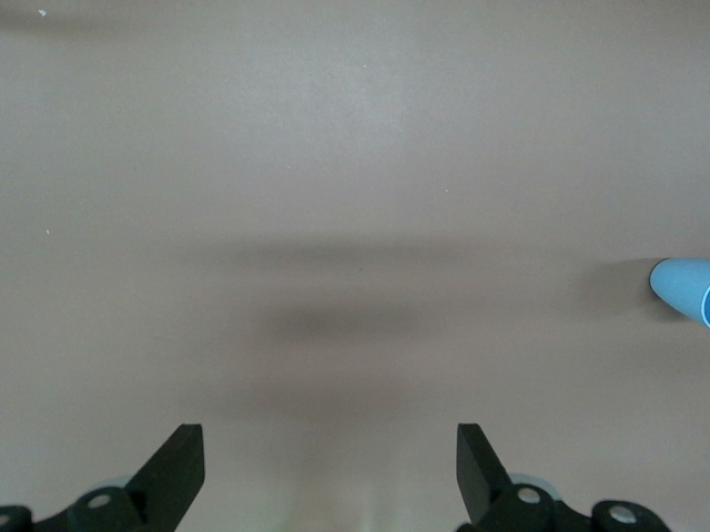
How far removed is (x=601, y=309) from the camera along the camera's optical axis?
585 mm

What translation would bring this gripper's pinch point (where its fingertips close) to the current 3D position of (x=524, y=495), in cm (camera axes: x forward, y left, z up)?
(-6.1, -5.0, 0.8)

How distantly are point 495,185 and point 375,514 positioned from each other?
20.57 inches

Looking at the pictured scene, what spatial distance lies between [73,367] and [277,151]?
406 millimetres

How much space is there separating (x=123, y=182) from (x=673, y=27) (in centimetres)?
67.4

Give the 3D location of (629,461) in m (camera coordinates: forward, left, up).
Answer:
(0.652, -0.415, -0.293)

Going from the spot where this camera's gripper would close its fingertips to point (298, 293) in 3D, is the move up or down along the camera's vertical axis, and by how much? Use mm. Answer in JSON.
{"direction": "up", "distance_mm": 33}

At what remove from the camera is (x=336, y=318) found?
0.576 metres

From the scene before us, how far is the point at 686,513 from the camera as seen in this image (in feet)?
2.237

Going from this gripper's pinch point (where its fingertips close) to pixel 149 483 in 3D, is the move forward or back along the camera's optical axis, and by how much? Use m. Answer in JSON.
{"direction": "back", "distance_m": 0.049}

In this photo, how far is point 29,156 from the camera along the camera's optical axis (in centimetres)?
50.8

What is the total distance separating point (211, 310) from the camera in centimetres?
56.7

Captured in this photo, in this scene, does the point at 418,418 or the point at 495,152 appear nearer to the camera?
the point at 495,152

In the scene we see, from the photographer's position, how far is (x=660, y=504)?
0.675 m

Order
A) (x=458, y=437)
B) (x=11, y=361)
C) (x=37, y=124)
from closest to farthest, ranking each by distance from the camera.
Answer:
(x=458, y=437) → (x=37, y=124) → (x=11, y=361)

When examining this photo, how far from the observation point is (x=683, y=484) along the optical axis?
667 mm

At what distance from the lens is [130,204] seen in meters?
0.527

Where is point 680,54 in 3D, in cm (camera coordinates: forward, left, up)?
(50.3, -37.9, 25.5)

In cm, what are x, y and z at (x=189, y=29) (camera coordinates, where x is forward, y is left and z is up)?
(47.9, 19.0, 27.2)

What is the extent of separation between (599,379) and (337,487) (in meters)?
0.416

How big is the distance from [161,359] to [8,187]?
0.916ft

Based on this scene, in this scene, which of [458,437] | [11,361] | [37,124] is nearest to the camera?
[458,437]

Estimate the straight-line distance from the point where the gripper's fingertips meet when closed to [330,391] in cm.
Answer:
45.3

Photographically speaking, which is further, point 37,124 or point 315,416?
point 315,416

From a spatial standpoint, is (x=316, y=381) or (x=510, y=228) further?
(x=316, y=381)

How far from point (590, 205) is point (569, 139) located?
0.090m

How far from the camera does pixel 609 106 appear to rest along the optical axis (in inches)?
20.32
